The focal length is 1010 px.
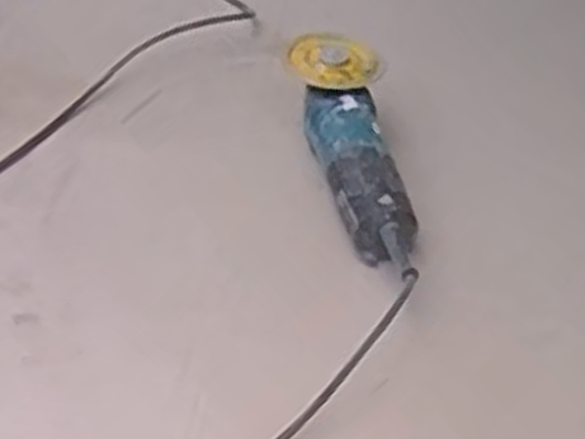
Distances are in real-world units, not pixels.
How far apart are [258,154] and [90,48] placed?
0.706 feet

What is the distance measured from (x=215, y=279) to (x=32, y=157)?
21.9cm

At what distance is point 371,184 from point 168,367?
0.731 ft

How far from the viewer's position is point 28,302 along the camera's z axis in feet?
2.715

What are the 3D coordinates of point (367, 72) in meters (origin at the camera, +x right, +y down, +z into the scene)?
(0.072, -0.140, 0.974)

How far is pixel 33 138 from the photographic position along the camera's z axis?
98.6 cm

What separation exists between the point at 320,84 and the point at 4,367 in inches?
15.00

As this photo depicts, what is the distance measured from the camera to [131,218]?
92.6 cm

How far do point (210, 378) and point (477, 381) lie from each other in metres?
0.209

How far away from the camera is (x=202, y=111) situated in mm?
1058

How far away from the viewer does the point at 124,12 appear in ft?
3.729

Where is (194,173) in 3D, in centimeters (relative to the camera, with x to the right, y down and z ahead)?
(-9.2, -4.4, 99.7)

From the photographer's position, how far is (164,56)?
1.093 meters

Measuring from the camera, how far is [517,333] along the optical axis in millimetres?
833

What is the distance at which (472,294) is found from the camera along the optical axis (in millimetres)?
850

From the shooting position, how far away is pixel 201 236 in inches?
36.35

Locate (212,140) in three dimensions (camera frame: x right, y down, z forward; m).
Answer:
(-0.077, -0.078, 1.026)

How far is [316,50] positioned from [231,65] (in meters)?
0.143
